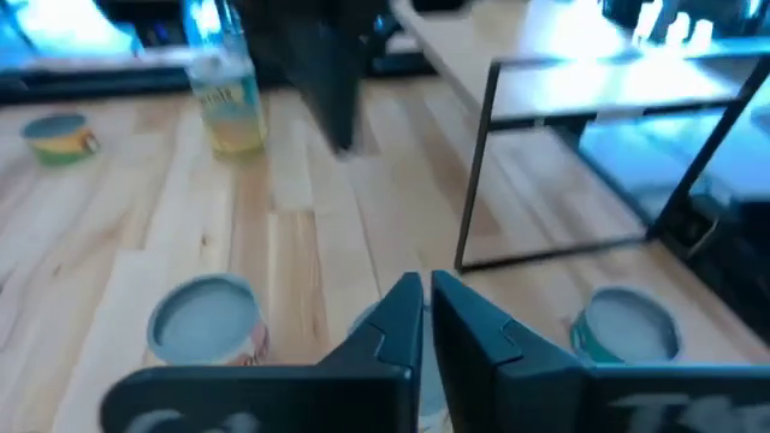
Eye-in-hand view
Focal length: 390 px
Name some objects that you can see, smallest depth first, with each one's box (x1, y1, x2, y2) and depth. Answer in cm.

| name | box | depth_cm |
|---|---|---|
| tin can | [147, 274, 268, 366] | 24.1 |
| tin can | [570, 286, 681, 364] | 27.1 |
| tin can | [188, 53, 266, 160] | 39.1 |
| tin can | [22, 113, 100, 166] | 42.5 |

